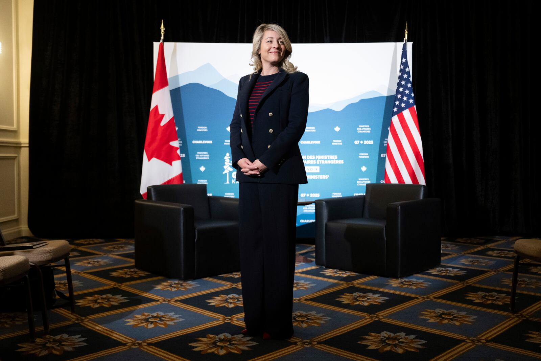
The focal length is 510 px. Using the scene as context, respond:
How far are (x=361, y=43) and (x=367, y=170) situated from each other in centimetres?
143

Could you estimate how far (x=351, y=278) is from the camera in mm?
3957

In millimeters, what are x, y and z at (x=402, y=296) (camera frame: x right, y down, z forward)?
(886, 776, 3385)

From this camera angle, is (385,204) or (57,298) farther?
(385,204)

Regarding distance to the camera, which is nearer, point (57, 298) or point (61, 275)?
point (57, 298)

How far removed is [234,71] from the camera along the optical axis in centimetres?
582

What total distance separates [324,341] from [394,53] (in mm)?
4123

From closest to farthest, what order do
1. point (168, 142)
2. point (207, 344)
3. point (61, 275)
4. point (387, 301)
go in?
1. point (207, 344)
2. point (387, 301)
3. point (61, 275)
4. point (168, 142)

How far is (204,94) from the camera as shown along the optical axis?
5848 mm

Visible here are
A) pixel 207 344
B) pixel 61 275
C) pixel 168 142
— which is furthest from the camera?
pixel 168 142

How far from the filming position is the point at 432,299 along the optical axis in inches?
130

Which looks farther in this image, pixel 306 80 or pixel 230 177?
pixel 230 177

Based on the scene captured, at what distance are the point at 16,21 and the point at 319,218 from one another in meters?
4.30

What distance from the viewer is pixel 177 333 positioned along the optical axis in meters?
2.63

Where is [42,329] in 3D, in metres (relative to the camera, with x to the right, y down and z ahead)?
(-1.21, 0.79, 2.69)

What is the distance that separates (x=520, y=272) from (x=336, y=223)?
4.99 ft

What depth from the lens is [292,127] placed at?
2422 millimetres

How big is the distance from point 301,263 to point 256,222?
2.15 meters

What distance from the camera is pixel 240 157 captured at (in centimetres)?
250

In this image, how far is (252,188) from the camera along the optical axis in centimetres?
251

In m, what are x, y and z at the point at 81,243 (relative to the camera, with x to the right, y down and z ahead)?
(-2.12, 0.70, 5.68)

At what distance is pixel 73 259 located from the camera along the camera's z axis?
4691mm

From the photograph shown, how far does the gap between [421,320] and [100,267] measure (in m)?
2.72
